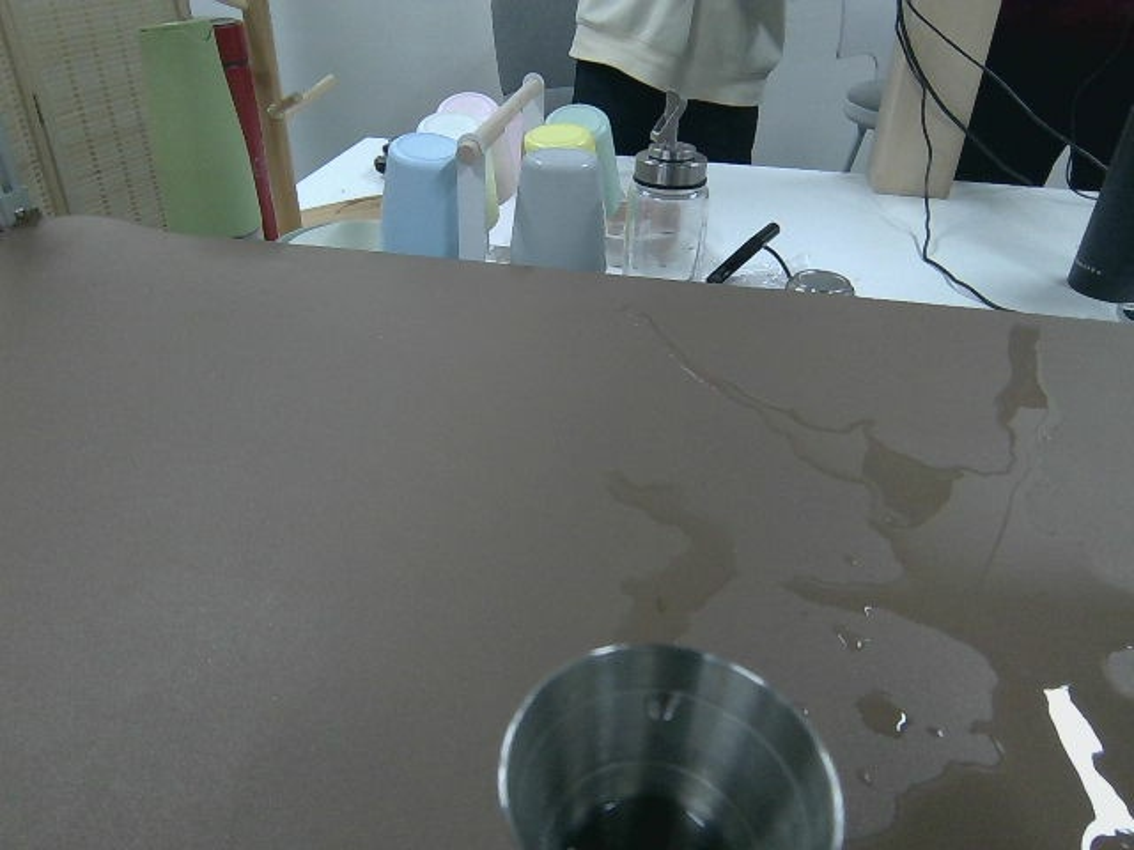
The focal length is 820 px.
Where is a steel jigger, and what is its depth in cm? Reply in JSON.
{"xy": [672, 753], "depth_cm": 13.8}
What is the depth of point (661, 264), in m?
0.595
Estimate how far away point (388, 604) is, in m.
0.295
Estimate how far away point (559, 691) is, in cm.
12.8
